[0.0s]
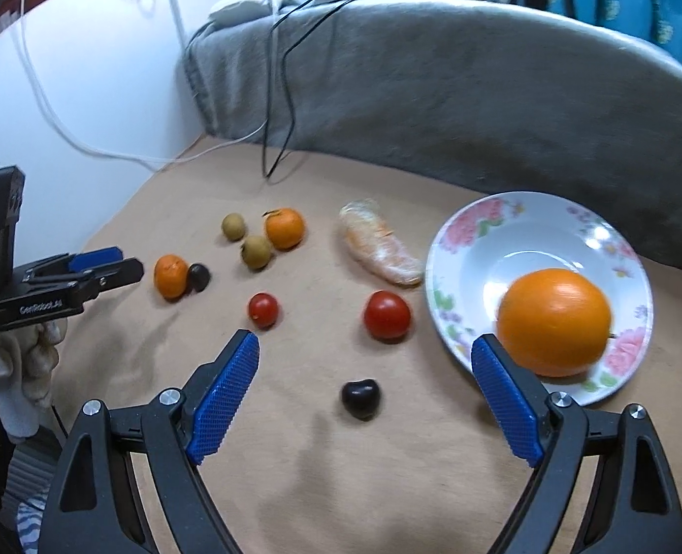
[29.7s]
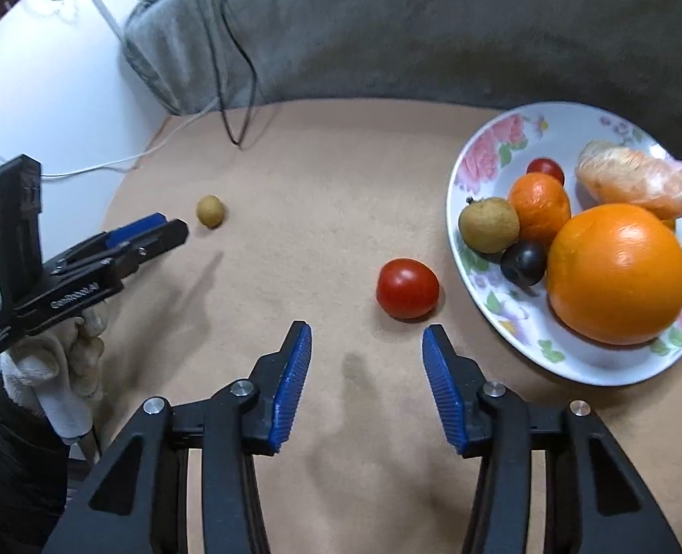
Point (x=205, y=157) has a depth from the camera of thirty centimetres.
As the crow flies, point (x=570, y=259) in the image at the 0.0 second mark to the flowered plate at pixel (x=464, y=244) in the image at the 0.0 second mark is nine centimetres.
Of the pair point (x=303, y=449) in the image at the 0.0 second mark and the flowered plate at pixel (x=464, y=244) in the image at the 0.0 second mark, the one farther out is the flowered plate at pixel (x=464, y=244) in the image at the 0.0 second mark.
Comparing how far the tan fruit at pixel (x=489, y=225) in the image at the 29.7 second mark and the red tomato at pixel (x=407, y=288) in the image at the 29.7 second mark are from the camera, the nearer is the tan fruit.
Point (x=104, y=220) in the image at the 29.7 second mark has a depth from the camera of thirty-four centimetres.
